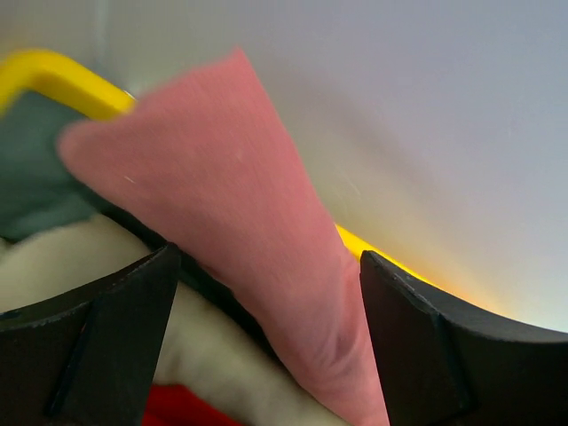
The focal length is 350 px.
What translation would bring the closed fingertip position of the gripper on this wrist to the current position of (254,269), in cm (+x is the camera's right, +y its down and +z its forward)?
(-0.6, 0.5, -0.3)

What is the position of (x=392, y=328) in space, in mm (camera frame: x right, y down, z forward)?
(34, 35, 106)

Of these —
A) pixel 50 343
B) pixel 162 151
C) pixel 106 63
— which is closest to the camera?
pixel 50 343

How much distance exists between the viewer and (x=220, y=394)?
0.469ft

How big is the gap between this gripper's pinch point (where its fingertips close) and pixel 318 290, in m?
0.03

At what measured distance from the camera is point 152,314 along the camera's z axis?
0.392 ft

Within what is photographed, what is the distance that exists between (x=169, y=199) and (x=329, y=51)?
0.11 m

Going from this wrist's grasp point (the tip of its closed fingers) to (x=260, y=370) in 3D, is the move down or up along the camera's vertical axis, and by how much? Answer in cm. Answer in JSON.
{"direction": "down", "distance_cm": 5.2}

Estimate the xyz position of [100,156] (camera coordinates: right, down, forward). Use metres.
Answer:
(-0.071, -0.023, 0.135)

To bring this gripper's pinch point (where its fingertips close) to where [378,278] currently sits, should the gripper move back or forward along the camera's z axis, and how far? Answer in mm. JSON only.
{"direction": "back", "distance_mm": 26}

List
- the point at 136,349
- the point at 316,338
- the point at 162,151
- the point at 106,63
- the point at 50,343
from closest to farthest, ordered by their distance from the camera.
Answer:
the point at 50,343 < the point at 136,349 < the point at 162,151 < the point at 316,338 < the point at 106,63

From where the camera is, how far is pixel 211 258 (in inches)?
5.77

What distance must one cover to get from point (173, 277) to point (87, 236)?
0.04m

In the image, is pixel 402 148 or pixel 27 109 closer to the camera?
pixel 27 109

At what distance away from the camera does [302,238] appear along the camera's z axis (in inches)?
5.97

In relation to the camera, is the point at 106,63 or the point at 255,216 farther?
the point at 106,63

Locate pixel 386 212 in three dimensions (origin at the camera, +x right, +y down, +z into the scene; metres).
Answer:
(0.071, -0.002, 0.239)

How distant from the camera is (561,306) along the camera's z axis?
25.4cm

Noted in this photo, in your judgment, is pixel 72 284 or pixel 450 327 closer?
pixel 450 327

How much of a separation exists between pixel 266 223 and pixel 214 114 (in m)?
0.05

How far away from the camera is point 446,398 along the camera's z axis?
0.234 feet

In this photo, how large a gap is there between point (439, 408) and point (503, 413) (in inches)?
0.77

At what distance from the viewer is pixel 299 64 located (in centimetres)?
18.5

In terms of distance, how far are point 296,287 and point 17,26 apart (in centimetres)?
16.7

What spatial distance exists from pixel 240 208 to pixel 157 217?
0.03 meters

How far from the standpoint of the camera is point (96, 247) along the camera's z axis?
0.436 feet

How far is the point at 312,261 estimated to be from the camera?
154mm
